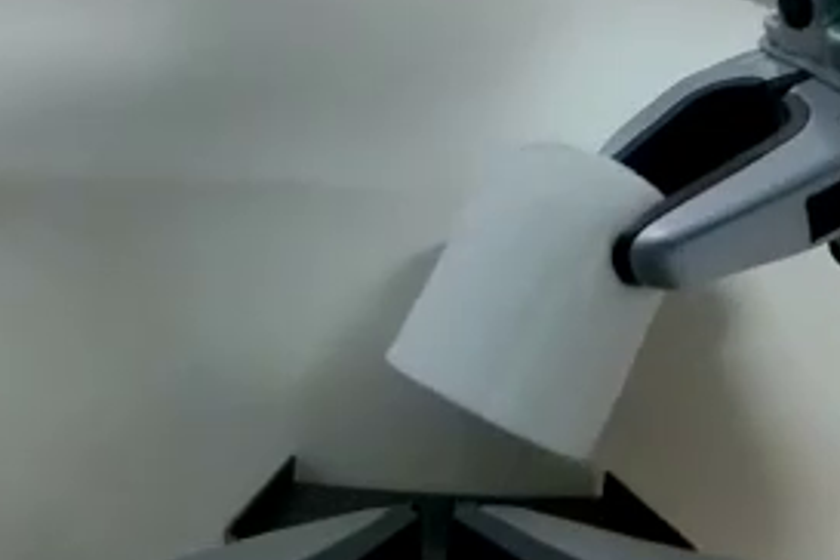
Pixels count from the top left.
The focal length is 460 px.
1. Is the breadth of the roll smaller than 0.06 m? (yes/no)
No
2. What distance is the roll from the camera at (m)?
0.151
